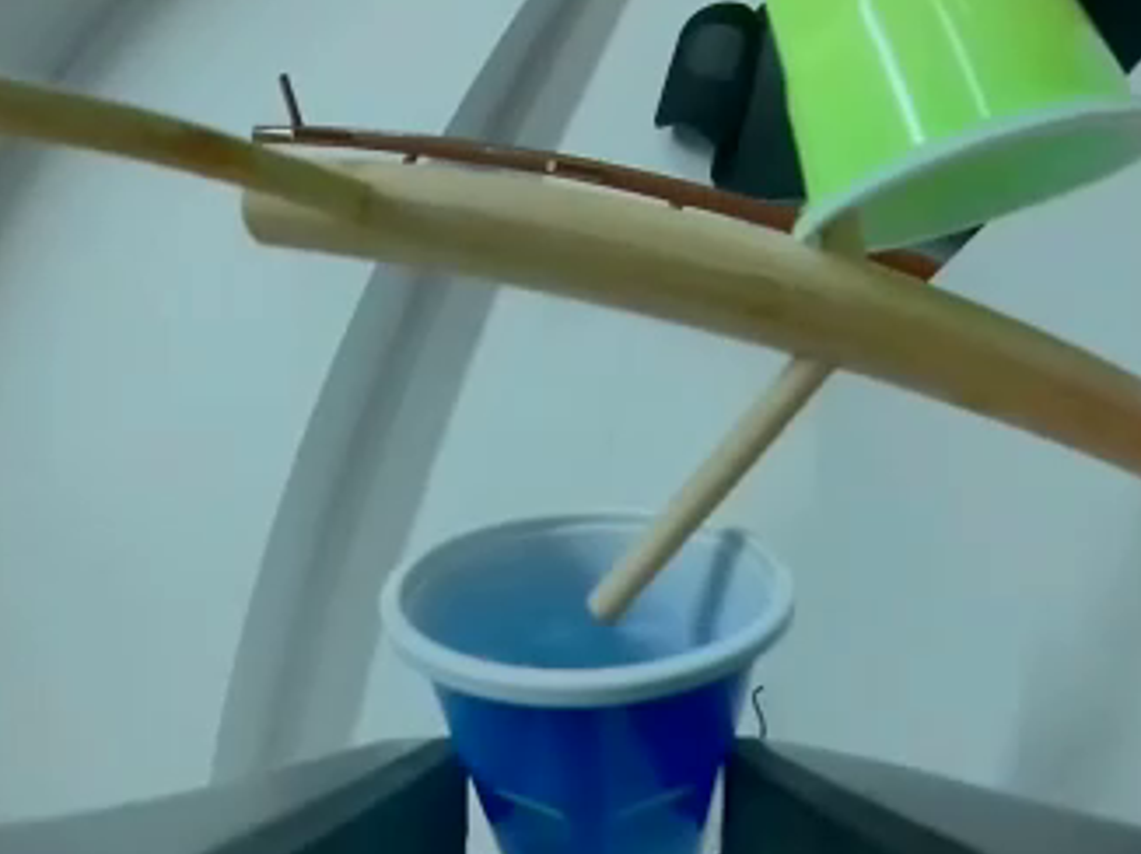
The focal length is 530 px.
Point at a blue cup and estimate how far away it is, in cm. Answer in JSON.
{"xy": [596, 715], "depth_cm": 6.7}
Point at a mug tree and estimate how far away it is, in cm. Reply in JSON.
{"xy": [680, 271], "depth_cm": 8.6}
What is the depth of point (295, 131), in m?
0.670
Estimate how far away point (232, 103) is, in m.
0.914
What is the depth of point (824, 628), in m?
0.541
